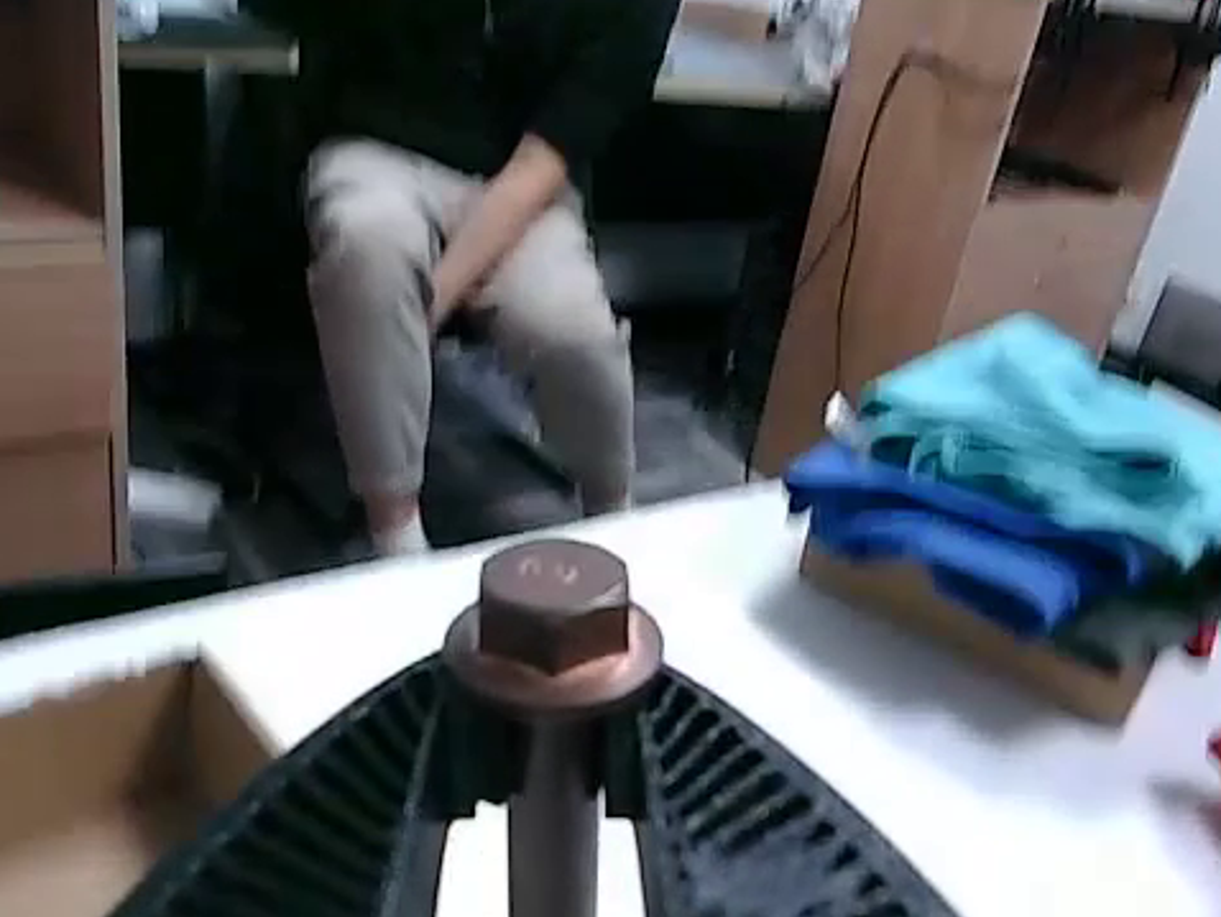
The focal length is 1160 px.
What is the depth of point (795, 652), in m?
0.46
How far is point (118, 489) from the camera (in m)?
1.08
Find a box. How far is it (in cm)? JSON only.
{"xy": [897, 588], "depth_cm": 47.7}
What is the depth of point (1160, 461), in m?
0.43
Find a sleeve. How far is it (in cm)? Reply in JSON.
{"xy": [609, 77], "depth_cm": 135.3}
